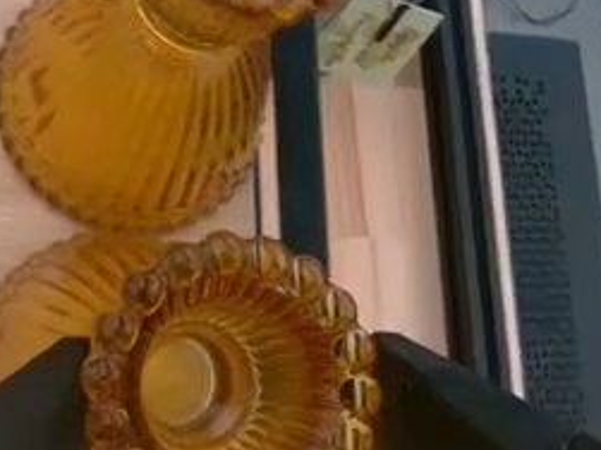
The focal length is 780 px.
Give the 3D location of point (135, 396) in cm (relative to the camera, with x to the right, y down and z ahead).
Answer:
(-2.1, 2.1, 9.5)

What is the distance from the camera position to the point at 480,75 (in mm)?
410

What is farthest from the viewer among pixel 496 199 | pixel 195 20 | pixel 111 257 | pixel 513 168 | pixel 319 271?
pixel 513 168

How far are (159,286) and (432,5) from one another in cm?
30.9

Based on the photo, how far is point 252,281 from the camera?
0.345 feet

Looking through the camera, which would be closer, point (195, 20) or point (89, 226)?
point (195, 20)

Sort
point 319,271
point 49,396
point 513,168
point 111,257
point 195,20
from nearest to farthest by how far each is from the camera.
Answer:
point 49,396 → point 319,271 → point 195,20 → point 111,257 → point 513,168

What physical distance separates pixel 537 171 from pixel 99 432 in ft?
1.985

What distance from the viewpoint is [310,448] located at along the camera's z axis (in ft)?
0.333

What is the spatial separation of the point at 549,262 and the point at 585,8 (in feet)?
3.879

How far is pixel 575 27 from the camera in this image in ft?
5.410

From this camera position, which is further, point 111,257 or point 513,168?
point 513,168

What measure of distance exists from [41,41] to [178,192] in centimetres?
4.6

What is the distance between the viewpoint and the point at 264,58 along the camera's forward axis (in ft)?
0.558

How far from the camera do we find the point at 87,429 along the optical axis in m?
0.089

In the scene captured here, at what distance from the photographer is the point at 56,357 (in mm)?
90

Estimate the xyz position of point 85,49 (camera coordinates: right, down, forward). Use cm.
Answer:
(-4.5, -3.7, 15.8)

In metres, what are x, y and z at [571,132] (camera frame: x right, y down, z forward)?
(0.214, -0.074, 0.678)

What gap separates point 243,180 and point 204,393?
0.333ft

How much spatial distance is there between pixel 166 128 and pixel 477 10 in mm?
315

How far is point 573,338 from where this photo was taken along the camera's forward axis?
2.093 ft

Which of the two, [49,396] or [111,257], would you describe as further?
[111,257]

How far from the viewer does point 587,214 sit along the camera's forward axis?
26.31 inches
